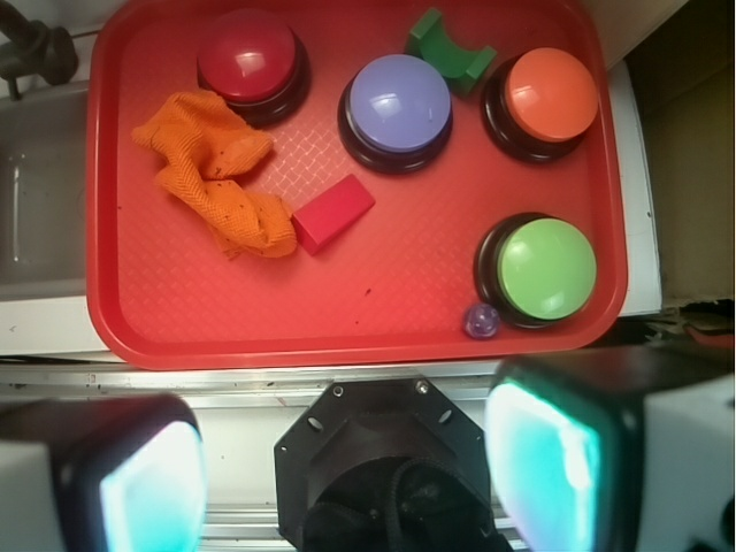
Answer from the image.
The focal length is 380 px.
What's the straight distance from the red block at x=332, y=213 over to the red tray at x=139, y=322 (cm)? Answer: That's roughly 16.7 cm.
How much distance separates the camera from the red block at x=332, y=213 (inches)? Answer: Its depth is about 10.6 in.
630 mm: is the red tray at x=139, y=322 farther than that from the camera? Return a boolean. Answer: False
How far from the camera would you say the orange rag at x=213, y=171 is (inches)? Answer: I'd say 10.4 in.
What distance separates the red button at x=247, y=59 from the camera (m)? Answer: The depth is 0.254 m.
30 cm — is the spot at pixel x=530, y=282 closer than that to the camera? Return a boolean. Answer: True
